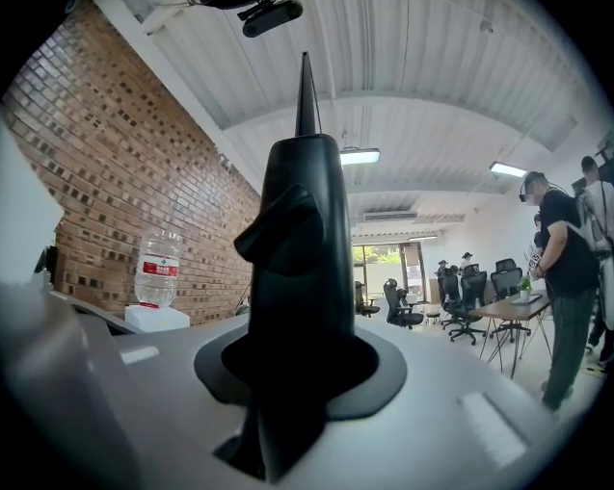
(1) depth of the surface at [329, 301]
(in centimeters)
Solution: About 6.5 centimeters.
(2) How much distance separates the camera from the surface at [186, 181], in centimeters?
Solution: Somewhere near 85.3 centimeters.
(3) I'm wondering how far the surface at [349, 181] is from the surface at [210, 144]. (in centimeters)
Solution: Roughly 202.7 centimeters in a straight line.
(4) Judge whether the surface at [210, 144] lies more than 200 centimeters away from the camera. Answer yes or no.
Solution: No.
